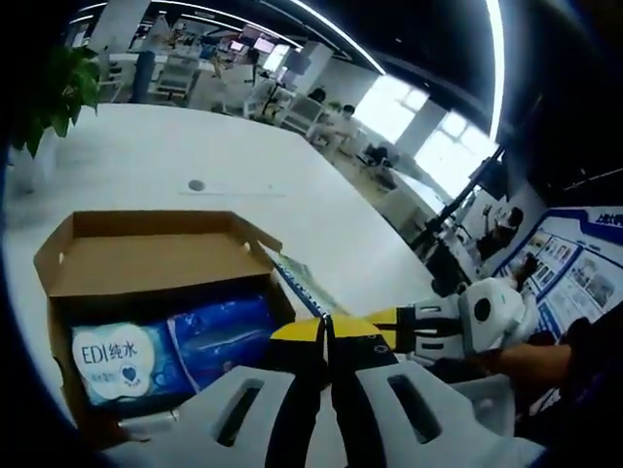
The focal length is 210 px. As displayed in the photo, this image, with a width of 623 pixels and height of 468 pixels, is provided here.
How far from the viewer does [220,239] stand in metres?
0.305

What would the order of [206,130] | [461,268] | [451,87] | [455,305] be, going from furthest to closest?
[451,87]
[461,268]
[206,130]
[455,305]

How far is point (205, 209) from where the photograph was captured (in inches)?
14.55

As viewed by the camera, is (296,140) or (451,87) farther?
(451,87)

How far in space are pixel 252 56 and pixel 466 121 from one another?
14.990 feet

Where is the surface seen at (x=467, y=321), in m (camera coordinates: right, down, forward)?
(0.152, 0.098, 0.156)

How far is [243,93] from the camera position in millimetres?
2041

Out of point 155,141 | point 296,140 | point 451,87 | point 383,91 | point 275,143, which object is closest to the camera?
point 155,141

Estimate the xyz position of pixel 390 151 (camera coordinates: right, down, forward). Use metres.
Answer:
(1.636, -1.724, 4.392)

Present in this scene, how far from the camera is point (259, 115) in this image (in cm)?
306.0

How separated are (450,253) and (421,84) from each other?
17.442ft

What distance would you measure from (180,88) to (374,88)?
4852mm

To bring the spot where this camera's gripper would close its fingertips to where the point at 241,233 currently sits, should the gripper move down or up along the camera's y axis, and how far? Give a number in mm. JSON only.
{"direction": "up", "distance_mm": 39}

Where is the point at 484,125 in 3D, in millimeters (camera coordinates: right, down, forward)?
(3639, -2231, 3077)

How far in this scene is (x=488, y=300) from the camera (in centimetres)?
13.6

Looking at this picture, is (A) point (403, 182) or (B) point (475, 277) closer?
(B) point (475, 277)

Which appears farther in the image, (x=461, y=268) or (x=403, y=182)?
(x=403, y=182)

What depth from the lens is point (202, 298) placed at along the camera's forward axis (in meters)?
0.193

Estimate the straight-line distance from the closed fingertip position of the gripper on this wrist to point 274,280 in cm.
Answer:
12.6

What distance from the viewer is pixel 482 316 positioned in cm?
13.7

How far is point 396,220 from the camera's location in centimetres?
240.1

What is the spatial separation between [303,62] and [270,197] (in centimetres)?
363.8

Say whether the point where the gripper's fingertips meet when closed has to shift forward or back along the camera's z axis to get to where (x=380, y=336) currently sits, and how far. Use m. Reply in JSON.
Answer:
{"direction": "back", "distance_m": 0.048}

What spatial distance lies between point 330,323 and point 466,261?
986mm

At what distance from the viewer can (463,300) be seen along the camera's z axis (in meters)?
0.174

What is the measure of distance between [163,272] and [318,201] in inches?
20.40

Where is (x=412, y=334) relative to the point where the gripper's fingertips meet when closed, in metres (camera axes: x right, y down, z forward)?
(0.096, 0.060, 0.049)
